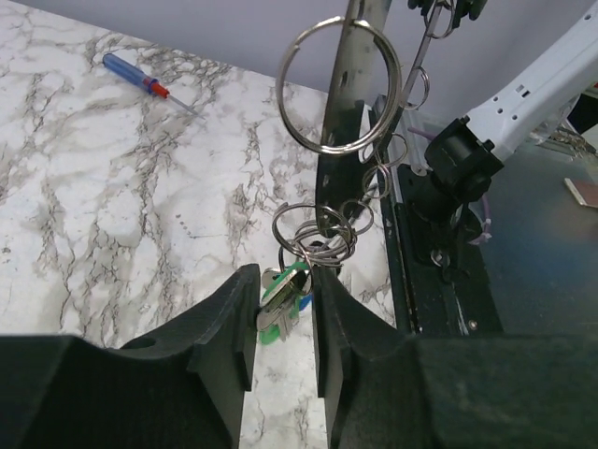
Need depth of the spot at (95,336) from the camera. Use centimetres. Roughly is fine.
33 centimetres
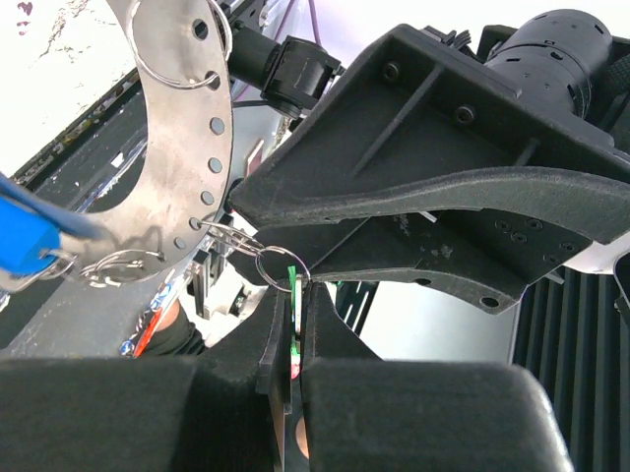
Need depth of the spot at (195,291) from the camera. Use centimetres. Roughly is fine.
103 centimetres
